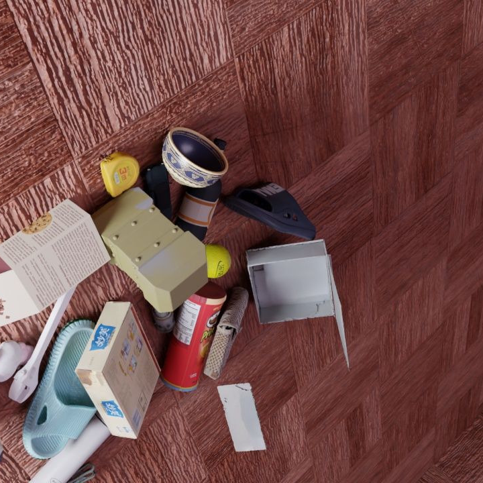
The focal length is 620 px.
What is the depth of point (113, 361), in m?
1.077
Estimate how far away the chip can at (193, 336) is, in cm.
122.1
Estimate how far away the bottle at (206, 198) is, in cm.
108.5
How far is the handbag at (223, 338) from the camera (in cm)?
124.8
